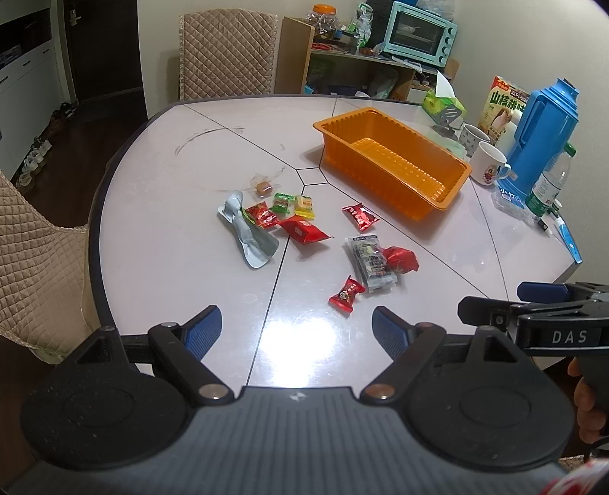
Which is the more faraway one, the empty orange tray near x=452, y=191 or the point at x=392, y=142?
Answer:
the point at x=392, y=142
The tissue pack near x=443, y=102 farther than the small red candy near x=345, y=294 by? No need to be exact. Don't use digits.
Answer:
four hundred four millimetres
does the camera sit more than 600 millimetres from the silver pouch near x=248, y=236
Answer:
no
Less than 190 millimetres between the lens and the grey packet near x=371, y=261?
Answer:
no
